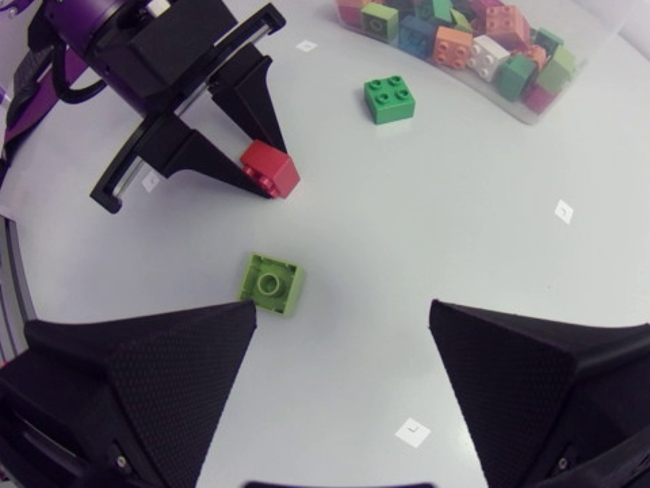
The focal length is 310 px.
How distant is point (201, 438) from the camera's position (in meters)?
0.07

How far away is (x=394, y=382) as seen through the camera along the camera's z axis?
0.569 ft

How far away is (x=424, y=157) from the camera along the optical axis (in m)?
0.21

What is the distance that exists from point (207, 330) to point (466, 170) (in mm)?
201

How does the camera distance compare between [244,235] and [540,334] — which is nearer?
[540,334]

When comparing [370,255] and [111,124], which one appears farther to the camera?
[111,124]

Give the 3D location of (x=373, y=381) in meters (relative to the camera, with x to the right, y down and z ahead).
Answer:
(0.028, 0.085, 0.176)

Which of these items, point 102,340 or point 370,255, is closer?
point 102,340

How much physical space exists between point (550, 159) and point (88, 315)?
423 mm

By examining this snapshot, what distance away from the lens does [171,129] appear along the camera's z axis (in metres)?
0.14

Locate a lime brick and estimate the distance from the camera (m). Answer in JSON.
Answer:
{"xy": [274, 283], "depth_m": 0.191}

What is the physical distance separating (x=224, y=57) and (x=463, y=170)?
181 mm

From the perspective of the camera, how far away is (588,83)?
215 mm

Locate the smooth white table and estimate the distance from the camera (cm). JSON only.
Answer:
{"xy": [494, 273], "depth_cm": 18.3}

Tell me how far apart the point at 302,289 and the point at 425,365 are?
0.09m

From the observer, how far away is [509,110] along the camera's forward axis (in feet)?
0.68

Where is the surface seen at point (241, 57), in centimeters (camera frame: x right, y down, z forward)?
(-5.1, -10.8, 15.3)

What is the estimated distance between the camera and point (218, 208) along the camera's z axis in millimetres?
222

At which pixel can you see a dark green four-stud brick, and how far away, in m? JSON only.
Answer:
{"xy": [389, 98], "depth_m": 0.204}

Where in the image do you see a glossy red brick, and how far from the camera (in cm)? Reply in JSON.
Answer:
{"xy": [271, 168], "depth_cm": 19.1}

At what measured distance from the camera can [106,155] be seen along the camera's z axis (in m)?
0.26
